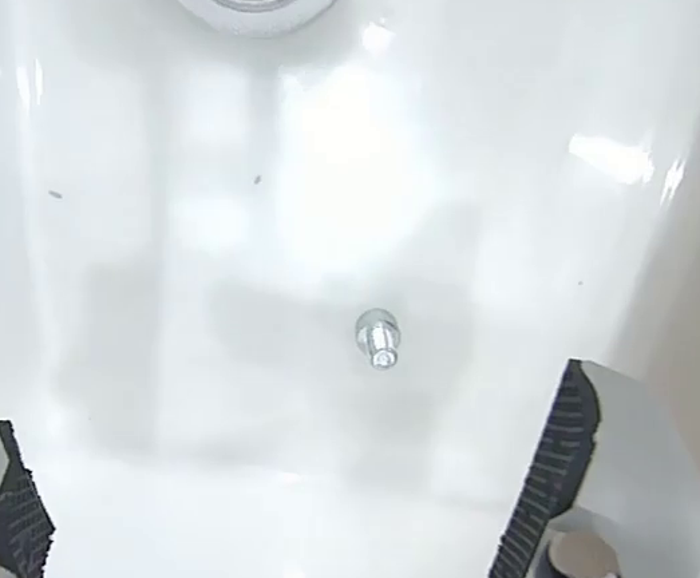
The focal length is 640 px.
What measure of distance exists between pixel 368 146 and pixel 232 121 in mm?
35

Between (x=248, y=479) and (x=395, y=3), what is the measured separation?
0.472ft

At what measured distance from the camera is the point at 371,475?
0.682 ft

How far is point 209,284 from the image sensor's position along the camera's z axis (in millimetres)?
185

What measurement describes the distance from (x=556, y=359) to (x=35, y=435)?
164 millimetres

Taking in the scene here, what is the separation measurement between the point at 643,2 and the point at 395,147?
0.220 feet

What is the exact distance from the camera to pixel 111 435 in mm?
199

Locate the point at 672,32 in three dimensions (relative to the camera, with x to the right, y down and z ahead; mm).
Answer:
(77, -61, 168)

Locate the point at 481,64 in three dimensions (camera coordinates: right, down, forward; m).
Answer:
(0.030, -0.054, 0.169)

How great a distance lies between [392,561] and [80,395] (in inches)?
4.77

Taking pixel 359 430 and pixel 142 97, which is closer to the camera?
pixel 142 97

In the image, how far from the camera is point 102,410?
0.20m

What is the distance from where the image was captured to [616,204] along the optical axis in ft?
0.59

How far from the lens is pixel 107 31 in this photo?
0.16 metres

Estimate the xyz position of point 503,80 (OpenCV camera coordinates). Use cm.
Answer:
(3.6, -5.0, 17.0)

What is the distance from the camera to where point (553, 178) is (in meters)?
0.18

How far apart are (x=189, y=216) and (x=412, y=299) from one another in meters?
0.07

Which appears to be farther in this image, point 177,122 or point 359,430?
point 359,430

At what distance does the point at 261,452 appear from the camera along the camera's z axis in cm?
20.4

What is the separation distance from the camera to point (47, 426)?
196 millimetres
